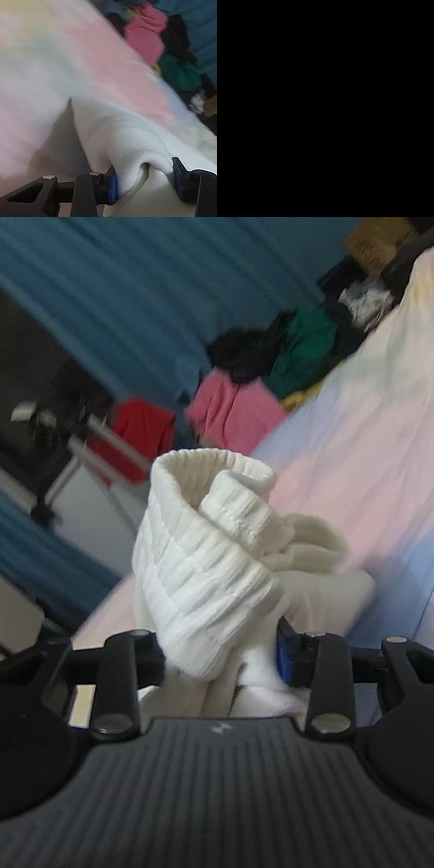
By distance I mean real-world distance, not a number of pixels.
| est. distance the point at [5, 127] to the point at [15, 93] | 5.8 cm |
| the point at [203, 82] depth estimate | 193.0 cm |
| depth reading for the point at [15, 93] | 31.0 cm |
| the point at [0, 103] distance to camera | 28.6 cm |
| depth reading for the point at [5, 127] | 27.9 cm |
